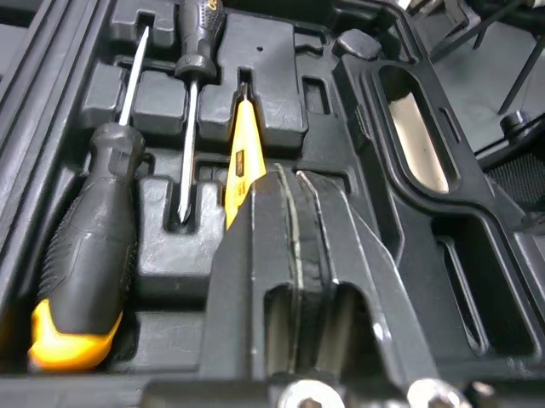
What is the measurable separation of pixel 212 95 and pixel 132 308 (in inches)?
3.85

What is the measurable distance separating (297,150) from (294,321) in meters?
0.109

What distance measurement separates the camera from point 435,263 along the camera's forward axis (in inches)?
5.55

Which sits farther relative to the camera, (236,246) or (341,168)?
(341,168)

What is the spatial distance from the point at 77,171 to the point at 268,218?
94 mm

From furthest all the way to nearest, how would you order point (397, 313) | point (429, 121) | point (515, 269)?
point (429, 121) → point (515, 269) → point (397, 313)

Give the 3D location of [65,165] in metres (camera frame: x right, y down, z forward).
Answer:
(-0.077, -0.014, 0.124)

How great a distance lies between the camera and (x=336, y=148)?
17.4cm

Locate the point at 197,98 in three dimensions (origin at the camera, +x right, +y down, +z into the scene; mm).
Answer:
(-35, -49, 157)

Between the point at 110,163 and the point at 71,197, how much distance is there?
0.73 inches

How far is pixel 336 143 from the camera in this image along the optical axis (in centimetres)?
17.6

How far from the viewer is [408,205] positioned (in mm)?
156

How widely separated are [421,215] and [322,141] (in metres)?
0.060

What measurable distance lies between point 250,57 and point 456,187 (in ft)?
0.414

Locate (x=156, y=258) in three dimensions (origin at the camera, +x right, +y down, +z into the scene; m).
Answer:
(-0.038, 0.018, 0.109)

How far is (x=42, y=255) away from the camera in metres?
0.105

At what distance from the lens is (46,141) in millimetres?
121

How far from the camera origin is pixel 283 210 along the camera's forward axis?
6.9 centimetres

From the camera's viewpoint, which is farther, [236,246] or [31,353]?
[31,353]

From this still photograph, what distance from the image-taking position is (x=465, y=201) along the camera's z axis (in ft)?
0.524

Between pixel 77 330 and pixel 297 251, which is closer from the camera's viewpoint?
pixel 297 251

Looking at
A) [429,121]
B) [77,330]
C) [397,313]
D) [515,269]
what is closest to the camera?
[397,313]

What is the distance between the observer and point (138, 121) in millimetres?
142
